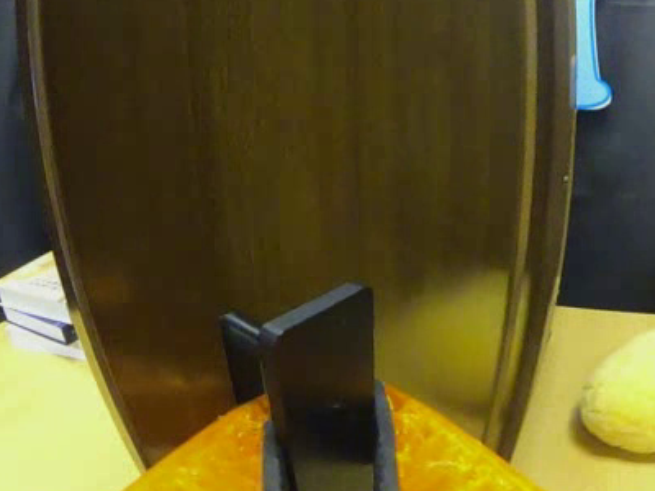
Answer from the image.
what depth is the spot at x=208, y=326 at
Use a full sentence.

In camera coordinates, the spot at x=208, y=326 has a depth of 151 millimeters.

Please tell me the depth of the spot at x=105, y=419 as seen from the camera. Use a full sentence.

The range from the camera to the spot at x=105, y=419 is 596 millimeters.

am i right that the spot at x=591, y=154 is further from camera than the spot at x=596, y=344
Answer yes or no.

yes

Say the depth of the spot at x=200, y=202. Use a full sentence.

The depth at the spot at x=200, y=202 is 141 millimeters.

Could you estimate how far the spot at x=56, y=441 is from the camera? Use a full sentence.

Relative to the camera, the spot at x=56, y=441 sits at a depth of 541 millimeters.

depth of the spot at x=58, y=344
Use a full sentence.

The spot at x=58, y=344 is at a depth of 722 millimeters.

